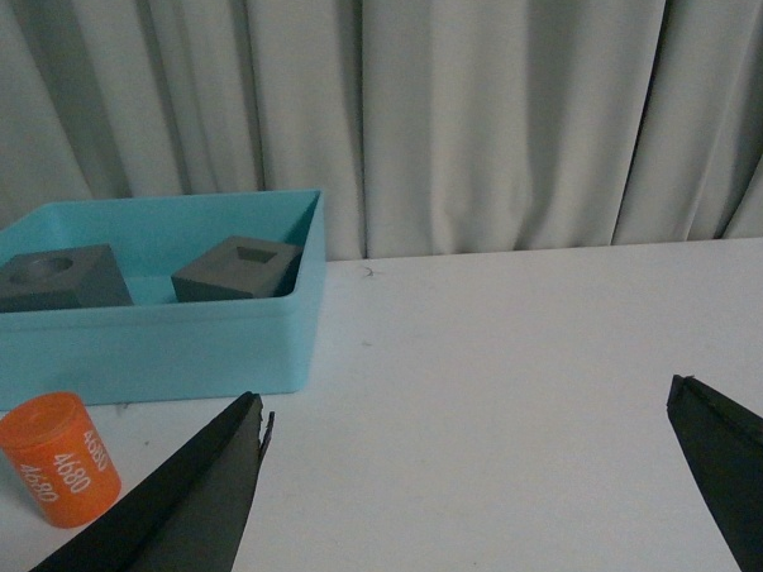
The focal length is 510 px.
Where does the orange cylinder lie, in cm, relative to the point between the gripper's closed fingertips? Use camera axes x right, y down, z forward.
[-22.2, 7.9, 20.4]

